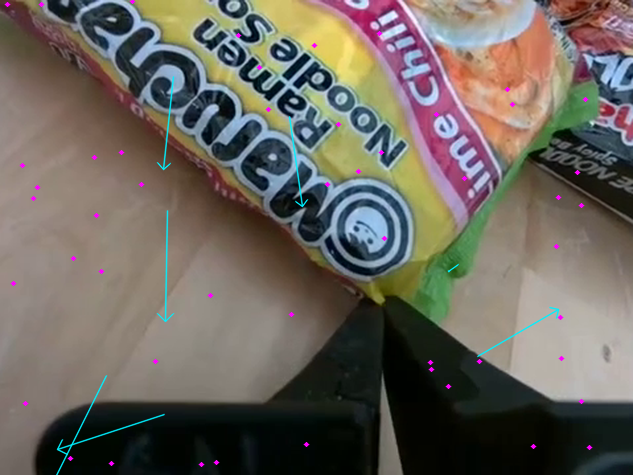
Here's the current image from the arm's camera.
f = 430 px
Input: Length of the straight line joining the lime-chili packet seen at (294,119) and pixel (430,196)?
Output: approx. 36 mm
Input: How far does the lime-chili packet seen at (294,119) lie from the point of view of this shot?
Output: approx. 94 mm
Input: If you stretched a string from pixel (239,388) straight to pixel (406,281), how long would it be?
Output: approx. 44 mm
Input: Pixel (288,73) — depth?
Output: approx. 95 mm
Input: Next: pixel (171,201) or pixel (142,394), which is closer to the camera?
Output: pixel (142,394)
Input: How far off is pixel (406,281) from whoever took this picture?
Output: approx. 100 mm
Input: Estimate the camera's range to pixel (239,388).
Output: approx. 92 mm
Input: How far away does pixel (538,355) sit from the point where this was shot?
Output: approx. 125 mm
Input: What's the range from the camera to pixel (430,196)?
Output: approx. 99 mm
